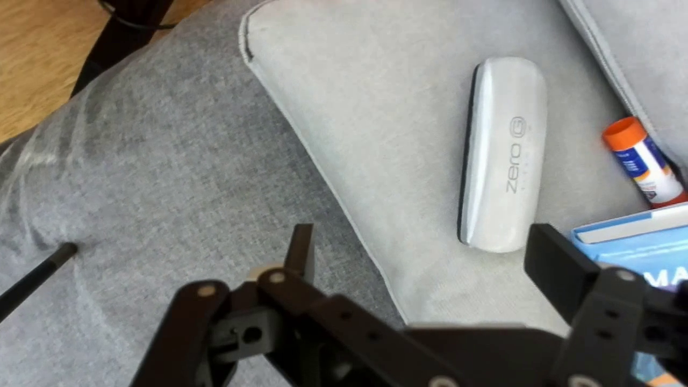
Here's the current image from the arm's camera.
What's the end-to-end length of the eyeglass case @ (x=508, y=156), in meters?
0.160 meters
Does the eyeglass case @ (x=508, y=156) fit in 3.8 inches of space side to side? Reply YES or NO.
YES
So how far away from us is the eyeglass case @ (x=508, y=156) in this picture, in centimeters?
31.7 centimeters
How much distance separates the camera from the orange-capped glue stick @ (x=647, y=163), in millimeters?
348 millimeters
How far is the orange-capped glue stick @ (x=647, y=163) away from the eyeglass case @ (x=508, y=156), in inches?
5.5 inches
